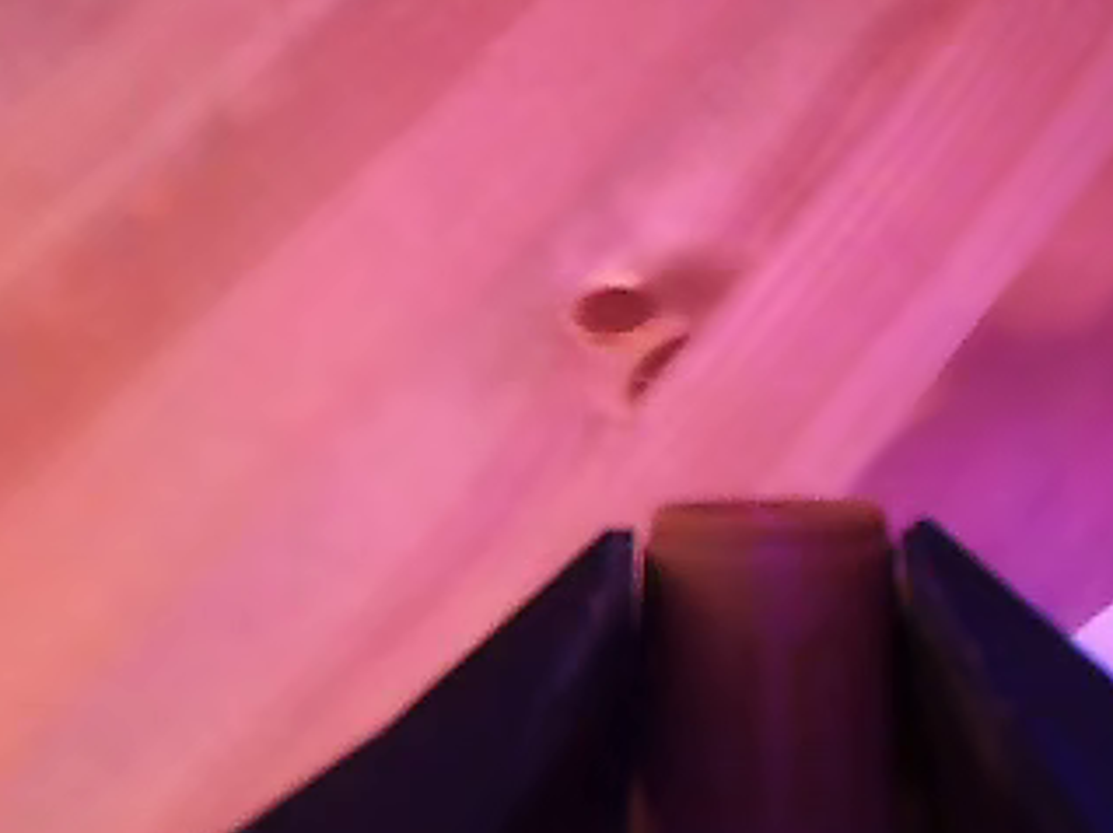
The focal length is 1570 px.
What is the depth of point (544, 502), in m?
0.31
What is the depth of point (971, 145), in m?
0.34
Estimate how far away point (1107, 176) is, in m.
0.33
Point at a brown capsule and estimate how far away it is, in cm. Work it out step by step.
Pixel: (768, 719)
Edges: (642, 743), (897, 743)
Size in the image = 897 - 642 = 255 px
Actual size ≈ 1.8 cm
Depth = focal length · actual size / size in the image = 1570 · 1.8 / 255 = 11.1 cm
